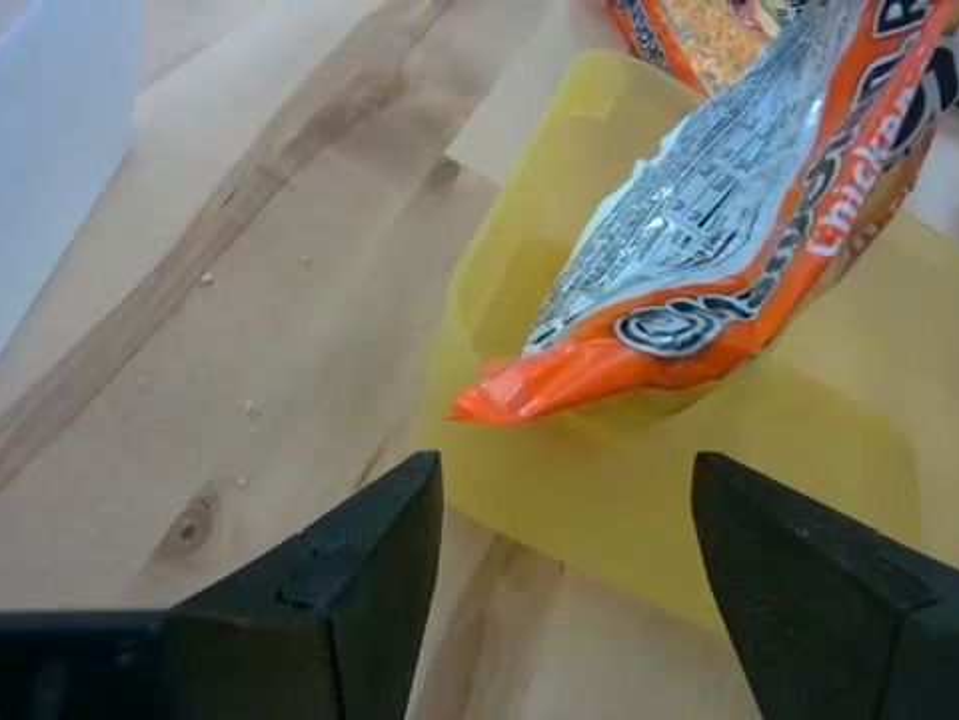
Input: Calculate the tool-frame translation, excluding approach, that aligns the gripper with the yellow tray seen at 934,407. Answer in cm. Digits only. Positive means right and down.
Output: [+16.0, +4.9]
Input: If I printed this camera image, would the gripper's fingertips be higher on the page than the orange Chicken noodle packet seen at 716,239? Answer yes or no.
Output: No.
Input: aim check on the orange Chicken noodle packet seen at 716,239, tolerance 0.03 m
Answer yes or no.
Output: No.
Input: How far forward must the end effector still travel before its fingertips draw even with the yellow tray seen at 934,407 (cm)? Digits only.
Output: 14.2
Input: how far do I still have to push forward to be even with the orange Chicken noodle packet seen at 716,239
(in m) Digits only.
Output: 0.010
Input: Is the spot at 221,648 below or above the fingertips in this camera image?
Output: Below.
